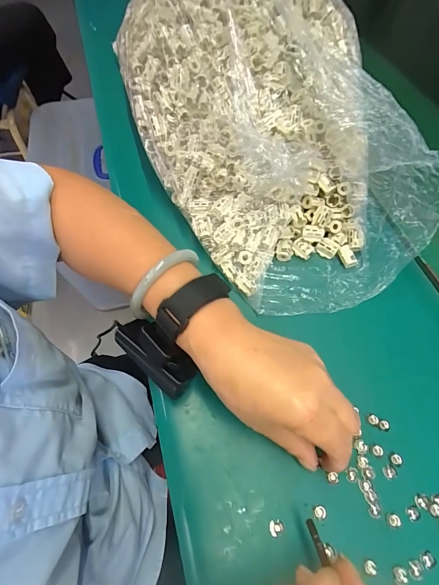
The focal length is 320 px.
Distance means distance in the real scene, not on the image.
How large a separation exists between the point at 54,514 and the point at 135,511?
0.182 metres

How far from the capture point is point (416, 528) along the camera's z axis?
0.776ft

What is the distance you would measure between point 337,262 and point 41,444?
311 mm

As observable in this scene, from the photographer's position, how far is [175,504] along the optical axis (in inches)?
9.52

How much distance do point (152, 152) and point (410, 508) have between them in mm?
397

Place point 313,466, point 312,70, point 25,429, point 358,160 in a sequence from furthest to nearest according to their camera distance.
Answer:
point 358,160 → point 312,70 → point 313,466 → point 25,429

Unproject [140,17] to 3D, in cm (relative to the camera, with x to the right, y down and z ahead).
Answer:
(-8.2, -28.6, 33.6)

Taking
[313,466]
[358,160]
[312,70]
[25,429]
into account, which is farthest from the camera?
[358,160]

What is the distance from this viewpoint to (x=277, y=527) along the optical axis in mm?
235

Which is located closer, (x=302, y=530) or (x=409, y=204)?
(x=302, y=530)

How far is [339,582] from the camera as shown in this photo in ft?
0.557

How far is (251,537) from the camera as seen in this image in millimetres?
232

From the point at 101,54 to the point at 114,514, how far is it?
2.531 feet

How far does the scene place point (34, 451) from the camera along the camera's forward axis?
21.3cm

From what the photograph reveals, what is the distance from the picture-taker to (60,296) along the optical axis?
1.147 meters

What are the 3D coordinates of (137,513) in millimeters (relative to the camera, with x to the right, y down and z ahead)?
(-95, 254, 372)

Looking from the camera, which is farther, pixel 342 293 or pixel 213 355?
pixel 342 293

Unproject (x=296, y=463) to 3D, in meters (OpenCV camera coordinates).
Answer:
(0.061, 0.135, 0.256)

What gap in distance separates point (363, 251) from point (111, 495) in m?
0.369

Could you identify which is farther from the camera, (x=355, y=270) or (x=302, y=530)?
(x=355, y=270)

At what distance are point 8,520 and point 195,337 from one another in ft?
0.489

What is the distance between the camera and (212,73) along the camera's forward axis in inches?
13.41

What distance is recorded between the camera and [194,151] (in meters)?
0.331
